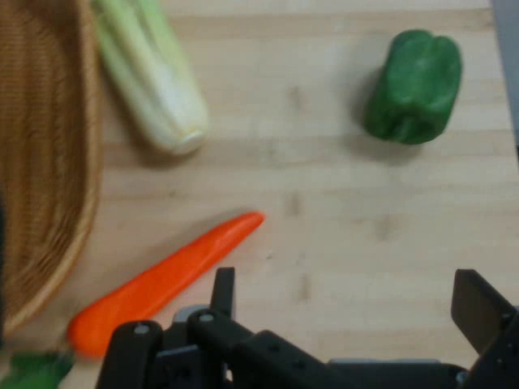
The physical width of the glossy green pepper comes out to 6 cm.
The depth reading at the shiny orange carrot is 37 cm.
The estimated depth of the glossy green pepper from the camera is 37 cm.
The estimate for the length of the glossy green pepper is 9 cm.
